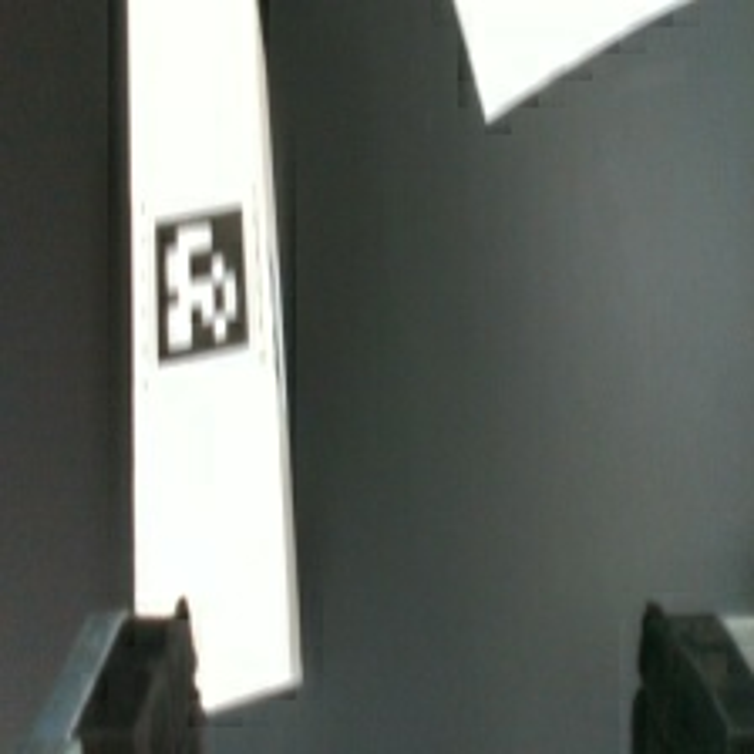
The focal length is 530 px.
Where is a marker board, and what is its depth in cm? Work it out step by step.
Pixel: (213, 523)
Endpoints: (133, 357), (281, 349)
Size in the image = √((281 - 133)² + (357 - 349)²) = 148 px
Actual size ≈ 3.3 cm
Depth = focal length × actual size / size in the image = 530 × 3.3 / 148 = 11.8 cm
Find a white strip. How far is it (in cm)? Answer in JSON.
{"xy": [516, 48], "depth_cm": 17.6}
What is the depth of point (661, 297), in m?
0.16
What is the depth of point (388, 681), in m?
0.14
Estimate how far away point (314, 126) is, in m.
0.17
